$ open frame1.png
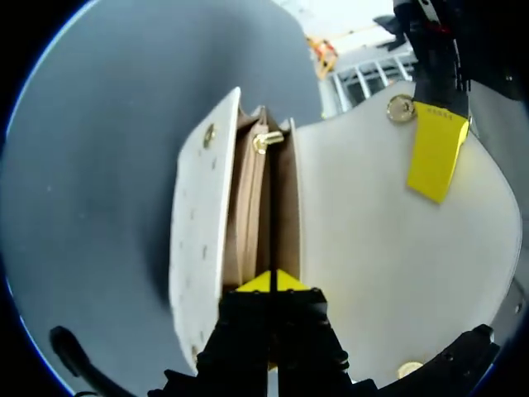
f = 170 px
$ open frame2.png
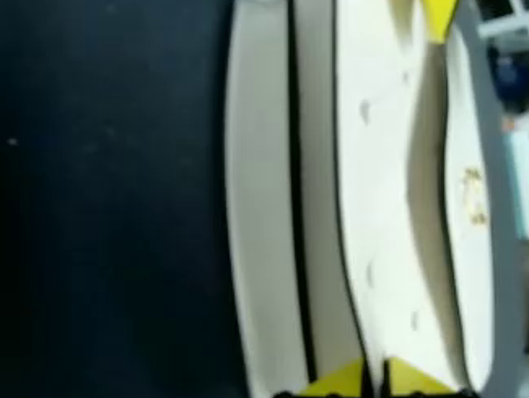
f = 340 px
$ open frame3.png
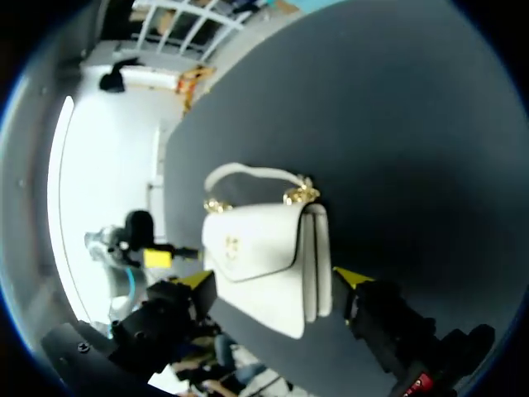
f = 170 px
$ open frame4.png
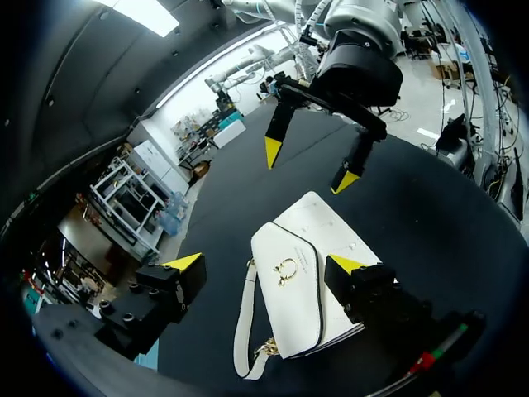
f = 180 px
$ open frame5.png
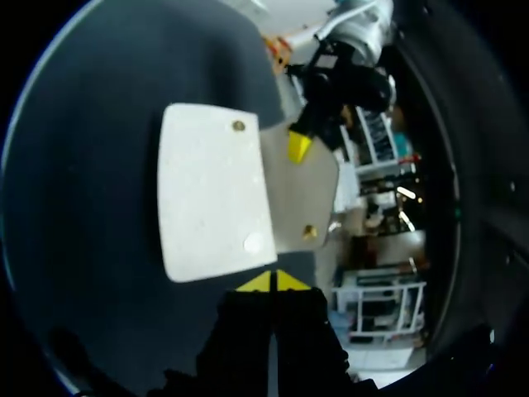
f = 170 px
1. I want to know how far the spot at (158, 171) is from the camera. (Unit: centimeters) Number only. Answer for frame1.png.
15.9
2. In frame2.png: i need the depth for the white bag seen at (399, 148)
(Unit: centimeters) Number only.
10.4
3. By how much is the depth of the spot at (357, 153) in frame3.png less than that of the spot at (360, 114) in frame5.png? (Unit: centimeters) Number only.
208.9
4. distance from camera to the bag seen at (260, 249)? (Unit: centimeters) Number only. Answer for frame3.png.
16.6
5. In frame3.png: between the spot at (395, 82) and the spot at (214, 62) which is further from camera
spot at (214, 62)
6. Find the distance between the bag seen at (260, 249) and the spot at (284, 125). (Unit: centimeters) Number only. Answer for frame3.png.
15.8
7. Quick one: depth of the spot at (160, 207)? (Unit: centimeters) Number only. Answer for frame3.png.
207.2
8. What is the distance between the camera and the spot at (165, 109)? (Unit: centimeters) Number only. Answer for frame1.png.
15.9
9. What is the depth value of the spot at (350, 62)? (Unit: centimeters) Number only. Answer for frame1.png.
224.8
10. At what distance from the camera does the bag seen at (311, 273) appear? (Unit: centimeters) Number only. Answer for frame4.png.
16.7
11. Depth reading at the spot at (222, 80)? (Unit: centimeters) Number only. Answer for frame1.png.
21.7
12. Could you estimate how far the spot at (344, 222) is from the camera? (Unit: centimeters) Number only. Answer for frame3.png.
16.5
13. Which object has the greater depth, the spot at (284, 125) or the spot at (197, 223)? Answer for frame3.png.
spot at (197, 223)
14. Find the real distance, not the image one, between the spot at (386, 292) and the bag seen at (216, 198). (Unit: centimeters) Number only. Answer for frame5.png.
358.8
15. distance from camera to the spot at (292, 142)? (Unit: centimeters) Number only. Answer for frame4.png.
62.1
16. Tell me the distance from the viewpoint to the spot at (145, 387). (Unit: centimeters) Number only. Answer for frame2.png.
9.7
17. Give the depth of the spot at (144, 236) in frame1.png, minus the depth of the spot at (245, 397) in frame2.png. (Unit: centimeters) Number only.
2.8
